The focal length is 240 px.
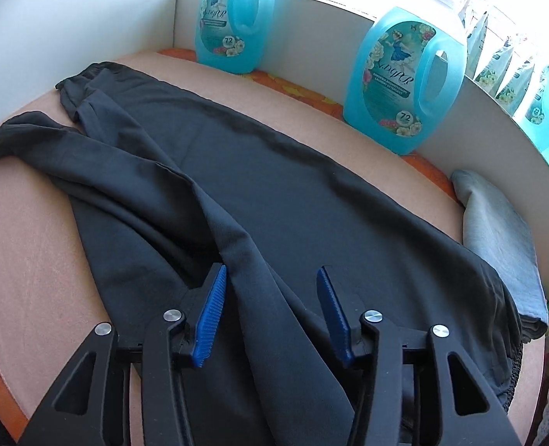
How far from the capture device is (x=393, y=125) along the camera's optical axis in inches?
12.31

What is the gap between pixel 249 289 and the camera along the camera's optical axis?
13.6cm

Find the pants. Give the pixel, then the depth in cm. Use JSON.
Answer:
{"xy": [268, 182], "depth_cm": 22.6}

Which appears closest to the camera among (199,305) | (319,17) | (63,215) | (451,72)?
(199,305)

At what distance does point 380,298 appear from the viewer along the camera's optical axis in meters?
0.179

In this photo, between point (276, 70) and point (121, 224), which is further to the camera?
point (276, 70)

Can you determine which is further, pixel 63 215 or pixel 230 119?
pixel 230 119

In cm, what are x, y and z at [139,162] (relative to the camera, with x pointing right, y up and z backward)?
(-11.5, 5.0, -17.7)

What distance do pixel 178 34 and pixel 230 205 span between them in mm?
567

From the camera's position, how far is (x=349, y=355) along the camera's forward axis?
6.4 cm

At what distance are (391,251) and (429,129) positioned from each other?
0.233m

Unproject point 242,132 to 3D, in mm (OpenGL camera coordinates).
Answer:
(-37, 105, -262)

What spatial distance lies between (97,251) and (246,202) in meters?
0.132

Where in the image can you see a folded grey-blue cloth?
[497,229]

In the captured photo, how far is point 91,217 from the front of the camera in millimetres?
154

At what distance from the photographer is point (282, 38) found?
14.12 inches

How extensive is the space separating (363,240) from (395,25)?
295 millimetres

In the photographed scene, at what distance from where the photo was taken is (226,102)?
30.8 centimetres

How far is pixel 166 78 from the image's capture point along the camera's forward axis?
12.79 inches
